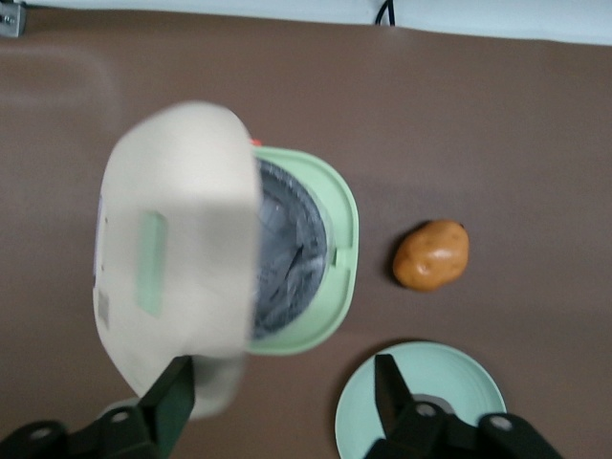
Prompt: how far till the fingertips are even with the dark grey inner pot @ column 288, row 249
A) 26.6 cm B) 12.5 cm C) 5.9 cm D) 56.5 cm
Response: B) 12.5 cm

Prompt: sideways move needed to align with the cooker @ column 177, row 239?
A) 4.4 cm to the right B) 4.4 cm to the left
Response: B) 4.4 cm to the left

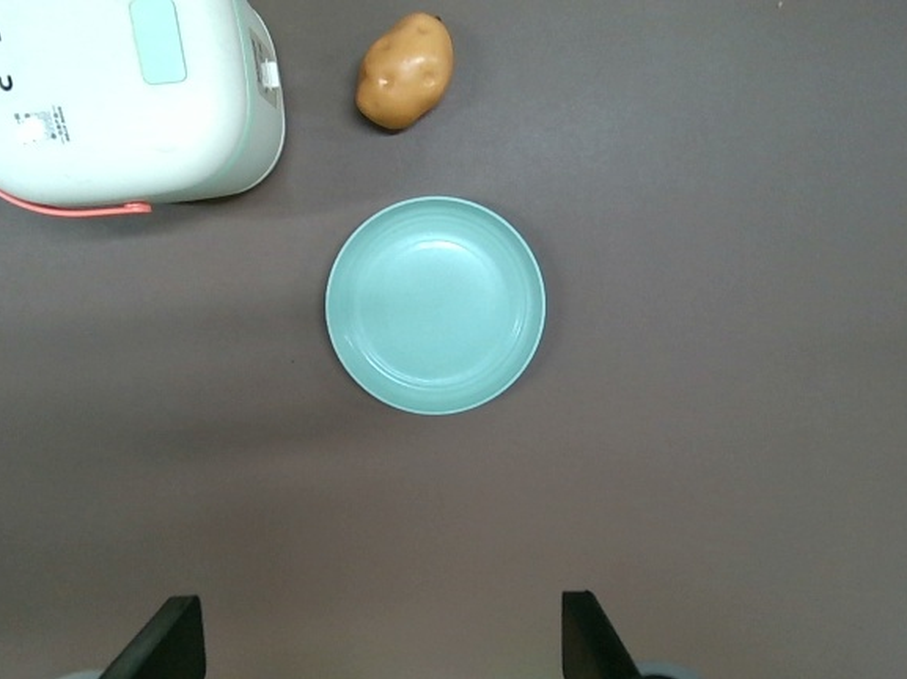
Prompt: how far till the fingertips are even with the plate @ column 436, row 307
A) 19.1 cm B) 91.6 cm C) 41.9 cm
Response: C) 41.9 cm

Prompt: sideways move needed to align with the cooker?
A) 18.5 cm to the right B) 18.5 cm to the left
Response: B) 18.5 cm to the left

